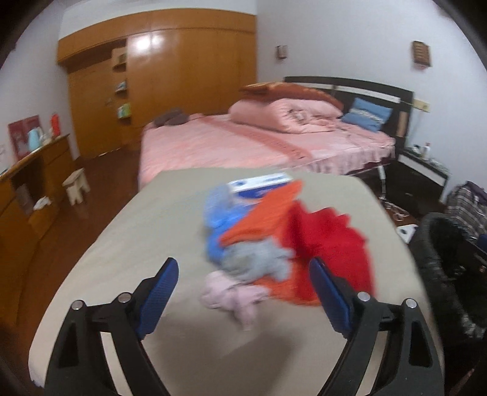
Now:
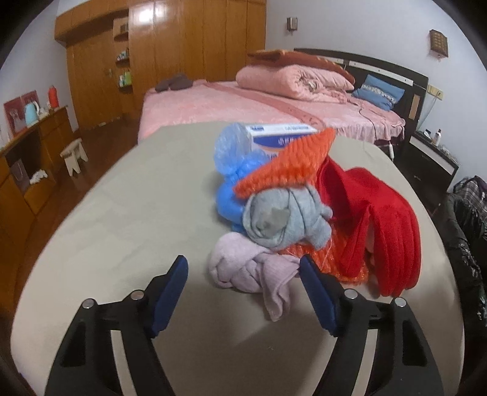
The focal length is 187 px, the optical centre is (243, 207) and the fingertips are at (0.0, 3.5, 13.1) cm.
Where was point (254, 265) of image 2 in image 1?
[231, 292]
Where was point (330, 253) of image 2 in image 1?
[292, 283]
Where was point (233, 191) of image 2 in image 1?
[217, 240]
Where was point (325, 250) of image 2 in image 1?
[288, 281]
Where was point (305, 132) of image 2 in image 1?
[278, 183]
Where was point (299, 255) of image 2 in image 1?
[267, 285]
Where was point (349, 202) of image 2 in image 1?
[305, 245]
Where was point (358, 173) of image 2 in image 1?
[321, 216]
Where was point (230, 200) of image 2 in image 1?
[216, 247]
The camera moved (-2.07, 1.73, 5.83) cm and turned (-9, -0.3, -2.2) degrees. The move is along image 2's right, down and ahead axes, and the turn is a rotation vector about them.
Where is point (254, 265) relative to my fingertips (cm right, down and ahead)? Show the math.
Match in image 1: (231, 292)
Lens distortion: too large to triangulate
Estimated depth: about 11.7 cm
Right of the camera = (x - centre x) * depth / focal length = (254 - 243) * 11.7 / 187 = 0.7 cm
Down from the camera = (y - centre y) * depth / focal length = (265 - 207) * 11.7 / 187 = 3.6 cm
Offset = (right, down, depth) - fingertips = (0.7, 3.6, 11.7) - (0.0, 3.5, 13.1) = (0.7, 0.1, -1.4) cm
Between the fingers? yes
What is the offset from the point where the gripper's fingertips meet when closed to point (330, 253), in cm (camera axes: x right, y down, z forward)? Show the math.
Match in image 1: (292, 283)
Lens distortion: too large to triangulate
Estimated depth: about 14.1 cm
Right of the camera: about 7.2 cm
Down from the camera: about 3.8 cm
Offset = (right, down, depth) - fingertips = (7.2, 3.8, 14.1) - (0.0, 3.5, 13.1) = (7.2, 0.3, 1.0) cm
Between the fingers? no
